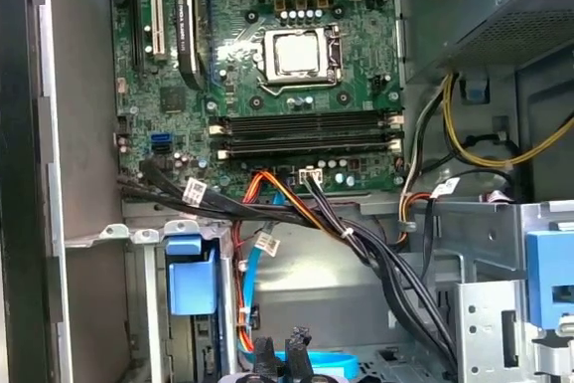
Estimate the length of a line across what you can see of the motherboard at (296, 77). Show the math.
Physical span ≈ 24.4 cm
Edges: (116, 77), (398, 77)
Span in the image = 398 − 116 = 282 px
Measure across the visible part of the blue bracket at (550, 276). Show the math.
Physical span ≈ 4.6 cm
Edges: (550, 231), (550, 328)
Span in the image = 328 − 231 = 97 px
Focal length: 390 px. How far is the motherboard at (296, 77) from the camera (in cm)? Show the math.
Depth = focal length × physical span / span in the image = 390 × 24.4 / 282 = 33.7 cm
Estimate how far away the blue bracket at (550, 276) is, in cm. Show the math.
Depth = focal length × physical span / span in the image = 390 × 4.6 / 97 = 18.5 cm
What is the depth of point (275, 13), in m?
0.337
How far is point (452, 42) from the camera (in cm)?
26.4
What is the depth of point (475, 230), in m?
0.235
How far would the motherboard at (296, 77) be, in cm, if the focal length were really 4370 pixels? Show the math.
Depth = focal length × physical span / span in the image = 4370 × 24.4 / 282 = 378.1 cm
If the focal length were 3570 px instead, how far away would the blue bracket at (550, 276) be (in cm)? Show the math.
Depth = focal length × physical span / span in the image = 3570 × 4.6 / 97 = 169.3 cm
